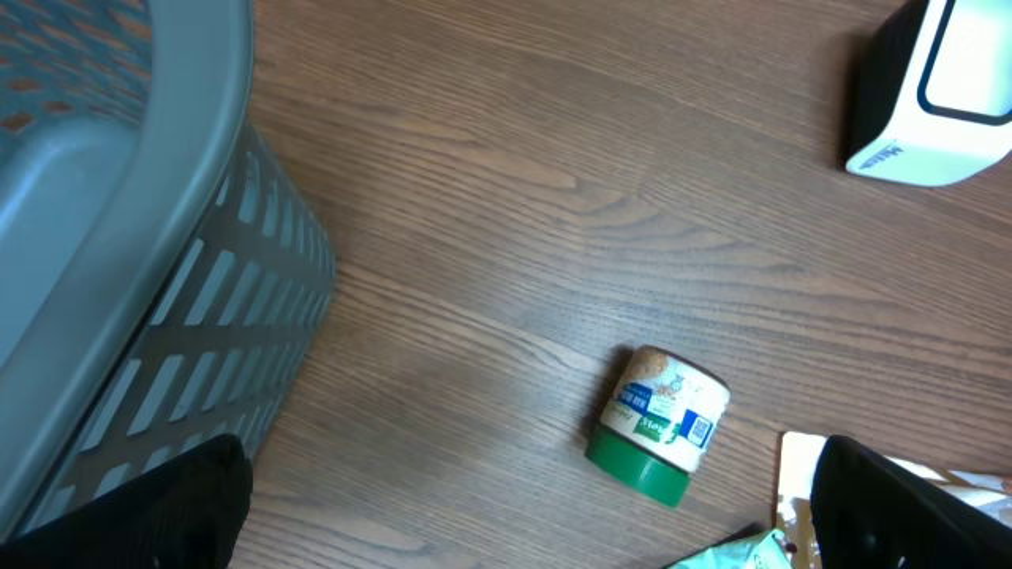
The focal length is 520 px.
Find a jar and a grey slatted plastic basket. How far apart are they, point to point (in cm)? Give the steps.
Jar: at (655, 427), depth ≈ 30.7 cm
Grey slatted plastic basket: at (166, 255), depth ≈ 9.9 cm
Gap in the image plane ≈ 17.9 cm
Depth gap = 30.7 - 9.9 = 20.8 cm
Total distance = sqrt(gap in the image plane^2 + depth gap^2) = sqrt(17.9^2 + 20.8^2) = 27.4 cm
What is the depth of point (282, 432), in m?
0.36
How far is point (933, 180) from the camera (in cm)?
38.7
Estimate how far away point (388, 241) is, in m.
0.38
